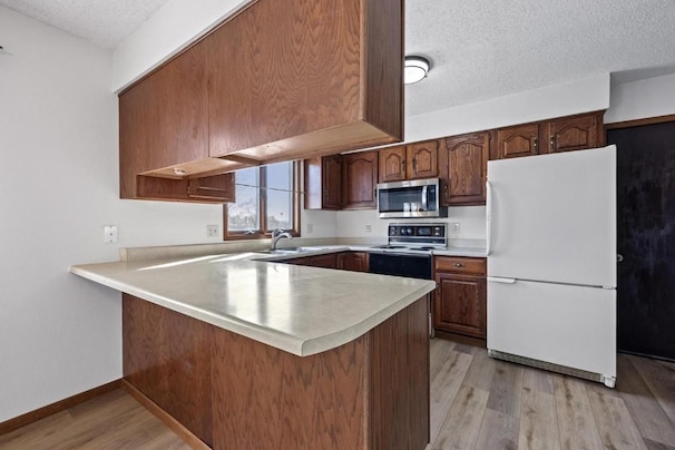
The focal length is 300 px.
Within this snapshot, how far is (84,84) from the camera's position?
190 cm

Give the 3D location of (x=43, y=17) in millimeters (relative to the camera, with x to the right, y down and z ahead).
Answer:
(-1668, -1180, 1681)

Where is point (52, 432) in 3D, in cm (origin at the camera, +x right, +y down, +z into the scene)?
(-157, 115, 162)

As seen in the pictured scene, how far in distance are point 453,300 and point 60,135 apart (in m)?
3.25

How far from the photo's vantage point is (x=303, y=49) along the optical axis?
1.03m

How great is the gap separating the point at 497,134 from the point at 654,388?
224 centimetres

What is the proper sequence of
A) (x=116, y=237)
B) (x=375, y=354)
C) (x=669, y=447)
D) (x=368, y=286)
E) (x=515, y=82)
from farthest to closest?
(x=515, y=82) → (x=116, y=237) → (x=669, y=447) → (x=368, y=286) → (x=375, y=354)

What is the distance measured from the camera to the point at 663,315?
252 cm

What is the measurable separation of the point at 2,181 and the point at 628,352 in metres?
4.69

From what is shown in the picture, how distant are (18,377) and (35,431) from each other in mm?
315

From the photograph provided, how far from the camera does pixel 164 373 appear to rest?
5.49 ft

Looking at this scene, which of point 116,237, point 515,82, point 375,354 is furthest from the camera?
point 515,82

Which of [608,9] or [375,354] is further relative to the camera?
[608,9]

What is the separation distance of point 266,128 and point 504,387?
7.43ft

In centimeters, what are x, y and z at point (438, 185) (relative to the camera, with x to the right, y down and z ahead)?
(105, -41, 312)

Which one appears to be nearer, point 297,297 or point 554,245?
point 297,297

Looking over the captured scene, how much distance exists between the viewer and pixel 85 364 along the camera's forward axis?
191 cm

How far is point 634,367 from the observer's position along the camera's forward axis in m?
2.38

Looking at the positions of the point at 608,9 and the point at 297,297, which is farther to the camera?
the point at 608,9

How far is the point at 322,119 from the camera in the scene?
3.29 ft

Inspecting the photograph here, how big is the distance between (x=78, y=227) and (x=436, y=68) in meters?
2.74

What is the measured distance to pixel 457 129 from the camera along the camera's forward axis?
3.06 metres

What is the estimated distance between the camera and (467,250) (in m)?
3.04
